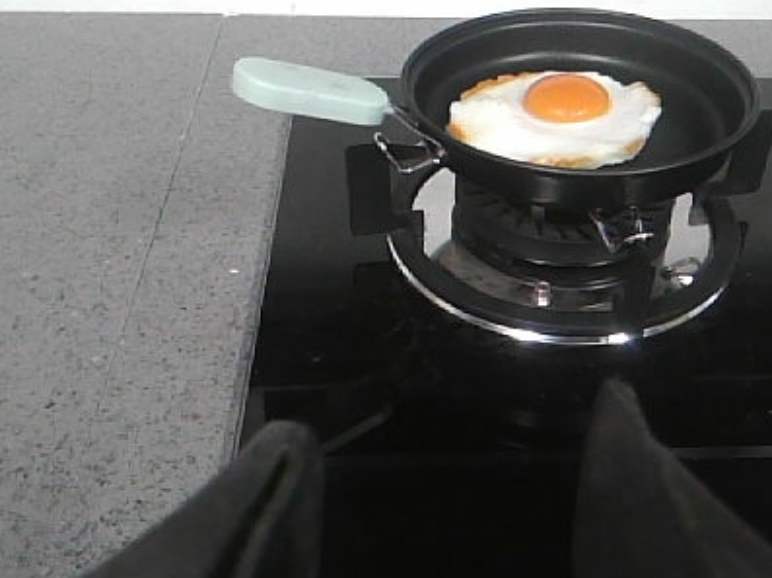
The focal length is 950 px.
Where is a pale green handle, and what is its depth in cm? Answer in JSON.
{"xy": [275, 84], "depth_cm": 37.0}
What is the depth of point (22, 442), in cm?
38.2
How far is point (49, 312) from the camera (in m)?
0.441
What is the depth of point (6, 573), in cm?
33.7
